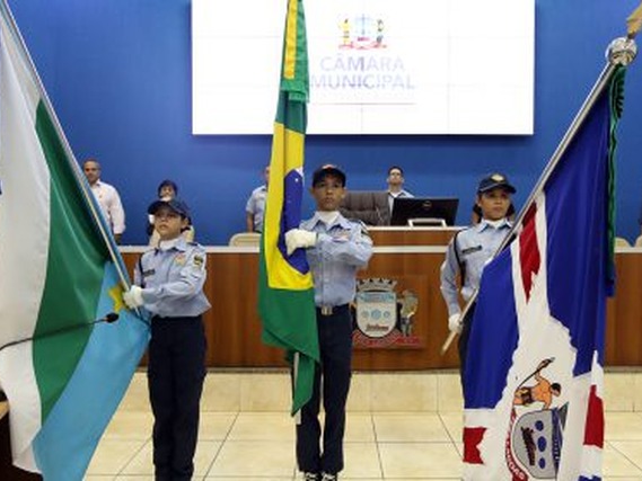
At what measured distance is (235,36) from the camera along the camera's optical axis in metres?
7.19

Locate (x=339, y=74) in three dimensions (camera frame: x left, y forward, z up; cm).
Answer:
(-19, 725, 176)

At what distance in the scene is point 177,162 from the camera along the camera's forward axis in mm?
7587

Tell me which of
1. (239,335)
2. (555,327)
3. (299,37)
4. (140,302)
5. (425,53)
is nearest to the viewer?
(555,327)

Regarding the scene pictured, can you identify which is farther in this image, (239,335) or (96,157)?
(96,157)

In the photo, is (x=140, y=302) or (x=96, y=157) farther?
(x=96, y=157)

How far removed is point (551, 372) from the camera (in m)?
2.05

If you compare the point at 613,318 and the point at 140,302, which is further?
the point at 613,318

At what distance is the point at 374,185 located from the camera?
756 cm

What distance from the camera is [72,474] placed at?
1.90 meters

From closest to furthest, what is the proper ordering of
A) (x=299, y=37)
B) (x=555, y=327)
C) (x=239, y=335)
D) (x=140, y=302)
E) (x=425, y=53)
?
1. (x=555, y=327)
2. (x=140, y=302)
3. (x=299, y=37)
4. (x=239, y=335)
5. (x=425, y=53)

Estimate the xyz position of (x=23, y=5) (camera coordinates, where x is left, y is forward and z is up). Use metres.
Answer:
(3.19, 7.32, 2.52)

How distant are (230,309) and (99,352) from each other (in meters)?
2.44

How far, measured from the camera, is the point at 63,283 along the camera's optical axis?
1.99 metres

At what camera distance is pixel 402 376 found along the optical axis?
4.53 metres

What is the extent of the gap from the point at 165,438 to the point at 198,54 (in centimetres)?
513

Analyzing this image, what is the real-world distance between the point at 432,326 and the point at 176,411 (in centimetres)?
207

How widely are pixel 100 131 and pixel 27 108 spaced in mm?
5965

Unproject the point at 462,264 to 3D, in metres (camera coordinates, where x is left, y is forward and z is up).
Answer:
(-0.66, 3.21, -0.11)

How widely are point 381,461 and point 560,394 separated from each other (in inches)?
70.4

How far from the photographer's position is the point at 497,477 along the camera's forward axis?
2188 millimetres

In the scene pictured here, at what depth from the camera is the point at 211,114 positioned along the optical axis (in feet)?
24.0

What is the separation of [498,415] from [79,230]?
1.47m
